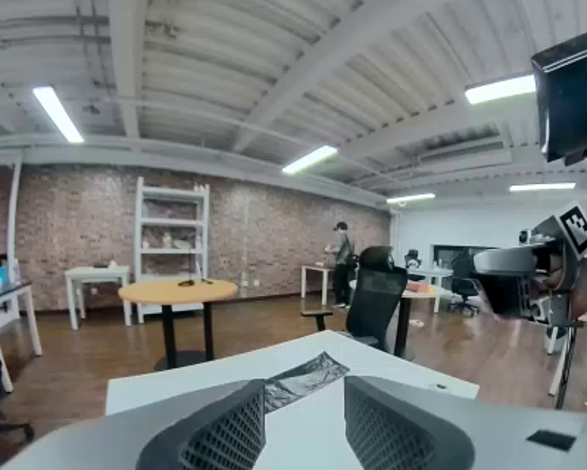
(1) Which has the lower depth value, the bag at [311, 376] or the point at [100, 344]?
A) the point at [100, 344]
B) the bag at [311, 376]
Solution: B
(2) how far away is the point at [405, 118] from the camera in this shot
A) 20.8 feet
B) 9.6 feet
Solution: B
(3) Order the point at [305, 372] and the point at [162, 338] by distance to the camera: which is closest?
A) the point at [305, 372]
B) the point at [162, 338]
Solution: A
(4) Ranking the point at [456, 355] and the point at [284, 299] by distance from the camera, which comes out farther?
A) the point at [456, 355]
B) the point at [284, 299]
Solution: B
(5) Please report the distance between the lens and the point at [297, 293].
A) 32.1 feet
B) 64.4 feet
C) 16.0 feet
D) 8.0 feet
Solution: C
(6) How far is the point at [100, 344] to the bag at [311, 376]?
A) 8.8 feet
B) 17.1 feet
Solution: A
